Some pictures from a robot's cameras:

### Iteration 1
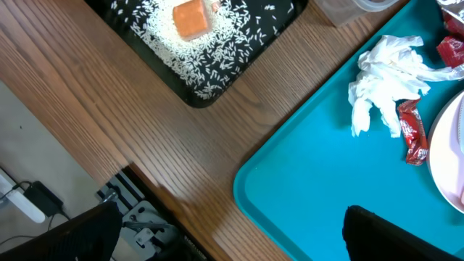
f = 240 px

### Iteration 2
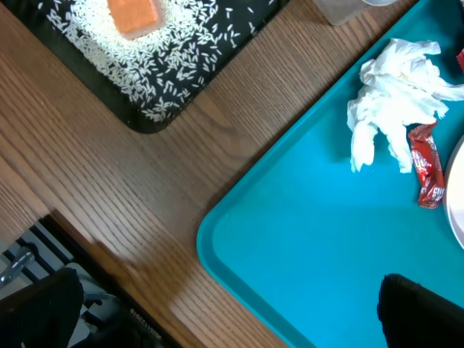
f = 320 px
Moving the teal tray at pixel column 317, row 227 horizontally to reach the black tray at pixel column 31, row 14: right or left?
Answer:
left
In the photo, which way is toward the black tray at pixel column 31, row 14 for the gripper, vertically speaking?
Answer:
up
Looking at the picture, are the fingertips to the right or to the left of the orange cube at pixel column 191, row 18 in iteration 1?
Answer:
right
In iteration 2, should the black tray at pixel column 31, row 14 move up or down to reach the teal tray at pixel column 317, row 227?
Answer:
down
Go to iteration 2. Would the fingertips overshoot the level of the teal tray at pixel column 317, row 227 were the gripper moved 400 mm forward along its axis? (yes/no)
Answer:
Yes
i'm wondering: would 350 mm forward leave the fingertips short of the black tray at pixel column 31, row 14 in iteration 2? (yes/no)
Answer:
No
